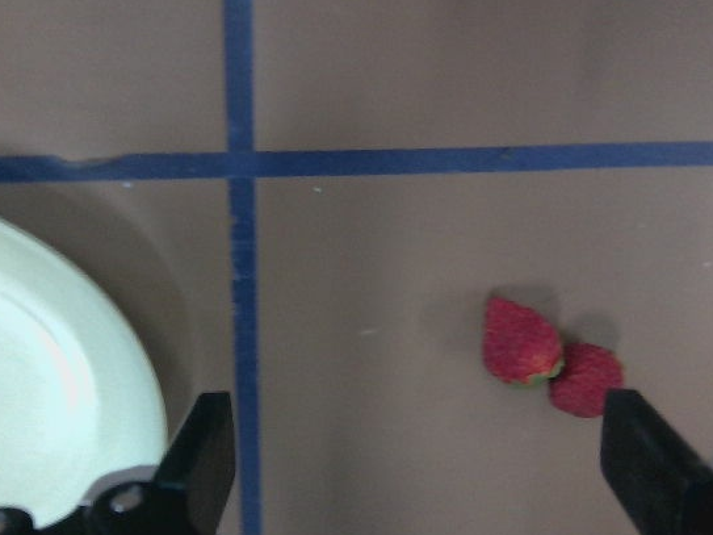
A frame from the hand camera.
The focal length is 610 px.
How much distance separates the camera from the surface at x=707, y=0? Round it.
That's 0.22 meters.
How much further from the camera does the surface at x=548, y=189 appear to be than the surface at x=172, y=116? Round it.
0.03 meters behind.
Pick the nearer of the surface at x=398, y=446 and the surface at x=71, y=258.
It's the surface at x=71, y=258.
